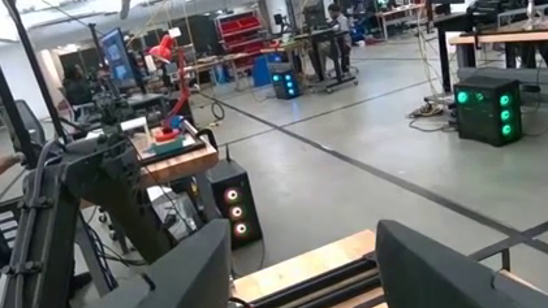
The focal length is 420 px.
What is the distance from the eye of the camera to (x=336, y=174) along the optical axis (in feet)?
11.553

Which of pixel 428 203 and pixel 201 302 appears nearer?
pixel 201 302

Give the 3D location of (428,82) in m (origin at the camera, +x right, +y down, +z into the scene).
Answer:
(1.926, -0.888, 5.299)

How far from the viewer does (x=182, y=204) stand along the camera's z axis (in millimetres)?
2720

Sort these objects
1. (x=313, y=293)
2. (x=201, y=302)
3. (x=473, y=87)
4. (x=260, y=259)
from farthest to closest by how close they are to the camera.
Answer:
1. (x=473, y=87)
2. (x=260, y=259)
3. (x=313, y=293)
4. (x=201, y=302)

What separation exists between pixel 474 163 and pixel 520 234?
3.268 feet

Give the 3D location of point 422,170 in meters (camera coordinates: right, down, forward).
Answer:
(1.124, 0.130, 3.212)

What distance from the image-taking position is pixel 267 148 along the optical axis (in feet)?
14.965

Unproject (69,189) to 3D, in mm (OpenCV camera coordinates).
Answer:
(-202, 35, 414)

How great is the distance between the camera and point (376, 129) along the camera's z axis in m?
4.355

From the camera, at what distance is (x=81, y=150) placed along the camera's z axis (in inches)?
18.16

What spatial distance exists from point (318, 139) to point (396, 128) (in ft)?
2.613

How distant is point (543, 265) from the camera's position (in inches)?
77.28

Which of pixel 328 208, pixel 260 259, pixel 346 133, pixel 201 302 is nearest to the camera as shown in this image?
pixel 201 302

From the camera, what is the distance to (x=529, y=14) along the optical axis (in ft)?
10.014

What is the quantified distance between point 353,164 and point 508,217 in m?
1.411

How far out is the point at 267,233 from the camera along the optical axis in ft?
9.324

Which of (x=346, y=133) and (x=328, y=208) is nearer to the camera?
(x=328, y=208)

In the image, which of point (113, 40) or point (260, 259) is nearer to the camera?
point (260, 259)

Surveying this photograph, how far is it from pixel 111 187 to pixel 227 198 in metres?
2.116

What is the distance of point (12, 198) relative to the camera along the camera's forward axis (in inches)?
69.83

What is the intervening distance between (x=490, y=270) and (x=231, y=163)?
9.103 ft

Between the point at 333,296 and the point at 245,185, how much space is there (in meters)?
1.911
